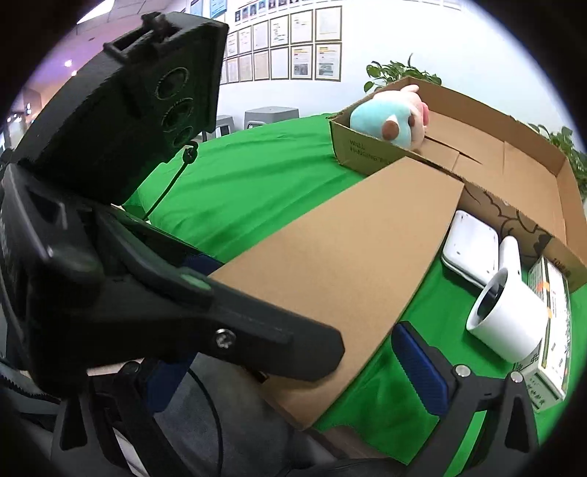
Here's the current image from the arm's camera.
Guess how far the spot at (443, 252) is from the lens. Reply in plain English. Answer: I'd estimate 15.9 cm.
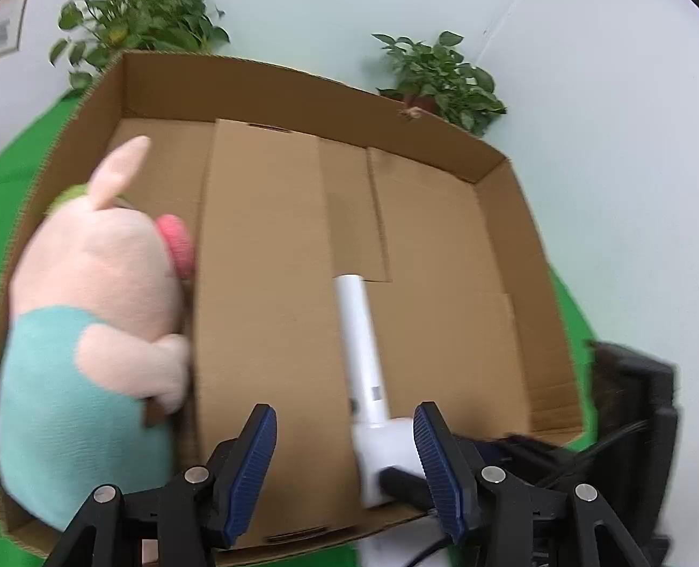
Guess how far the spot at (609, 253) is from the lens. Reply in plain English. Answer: I'd estimate 57.1 cm.
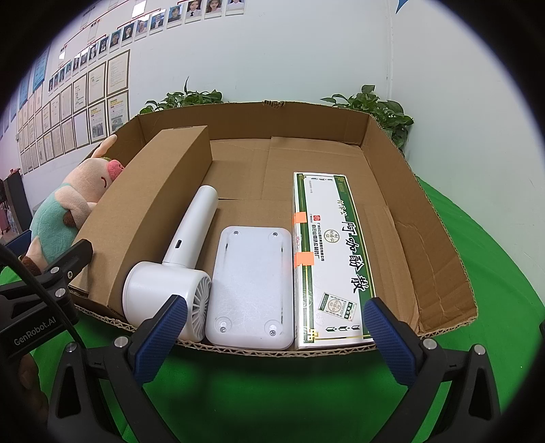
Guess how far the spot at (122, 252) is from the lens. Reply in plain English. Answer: I'd estimate 13.1 cm.
